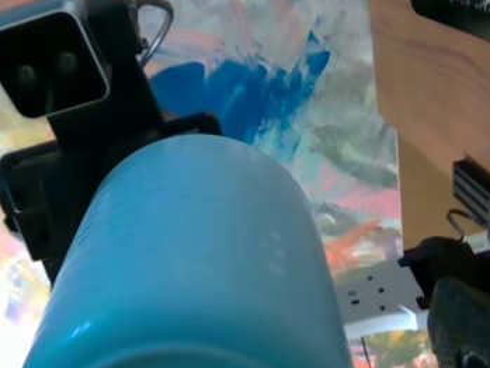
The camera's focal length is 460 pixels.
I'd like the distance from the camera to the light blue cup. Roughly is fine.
Roughly 0.07 metres

